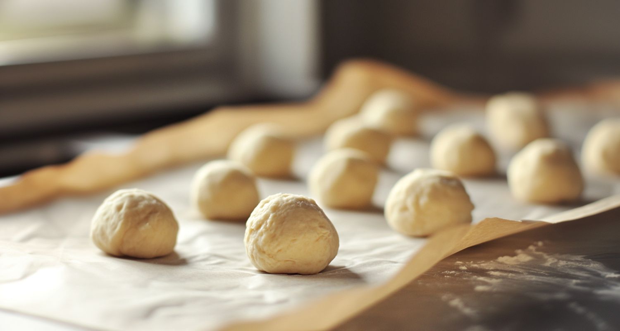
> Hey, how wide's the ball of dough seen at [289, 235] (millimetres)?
44
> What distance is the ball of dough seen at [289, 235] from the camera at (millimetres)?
487
